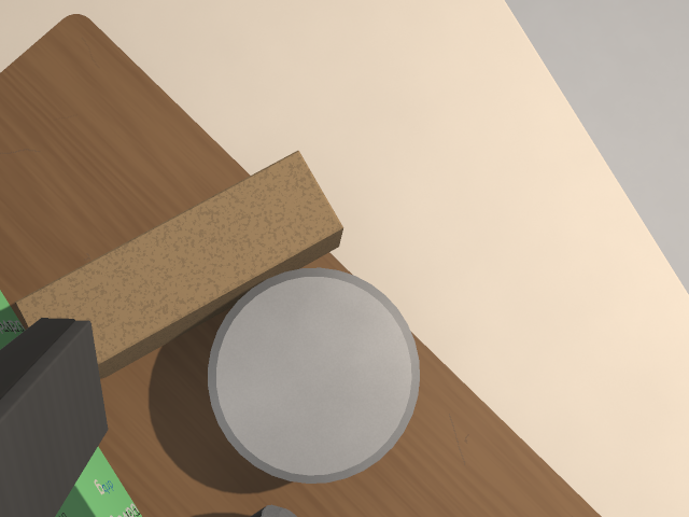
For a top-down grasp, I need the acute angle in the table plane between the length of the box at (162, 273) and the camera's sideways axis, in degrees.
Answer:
30 degrees
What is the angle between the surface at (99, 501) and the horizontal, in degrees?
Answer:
90 degrees
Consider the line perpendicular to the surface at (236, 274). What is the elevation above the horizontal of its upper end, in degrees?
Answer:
90 degrees
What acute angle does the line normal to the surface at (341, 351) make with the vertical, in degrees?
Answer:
0 degrees
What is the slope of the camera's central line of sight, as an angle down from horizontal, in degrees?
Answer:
82 degrees
